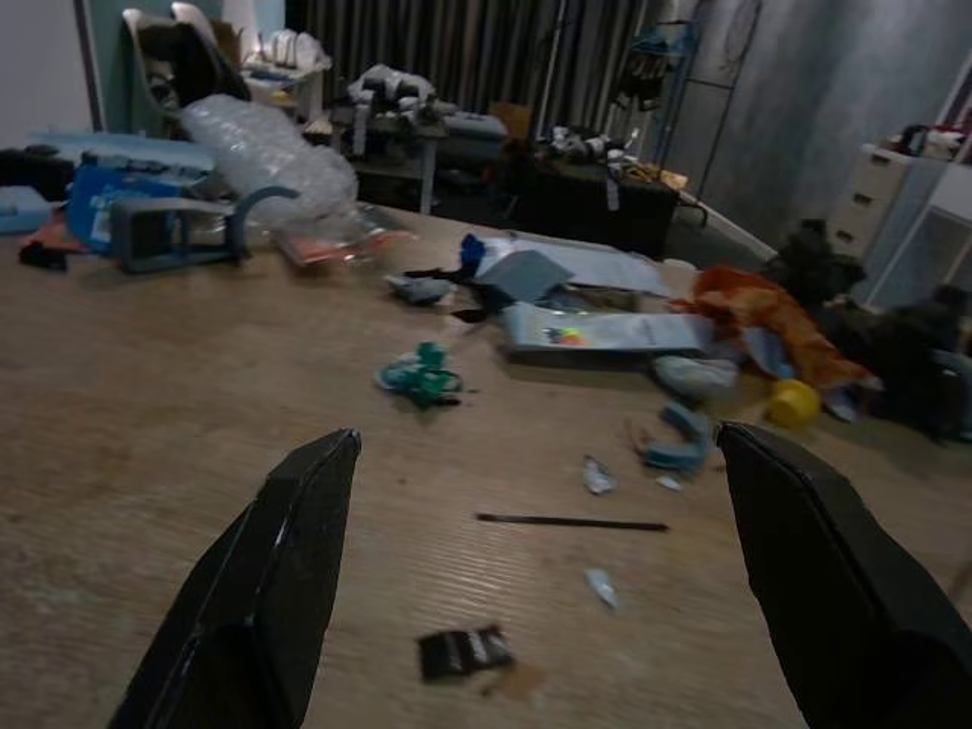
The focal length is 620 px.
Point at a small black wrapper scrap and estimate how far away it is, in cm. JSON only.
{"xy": [467, 649], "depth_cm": 23.6}
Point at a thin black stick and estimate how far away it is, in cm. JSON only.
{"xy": [571, 521], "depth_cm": 30.7}
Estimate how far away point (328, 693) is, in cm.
21.3
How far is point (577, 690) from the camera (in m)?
0.227
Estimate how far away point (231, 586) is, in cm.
7.0
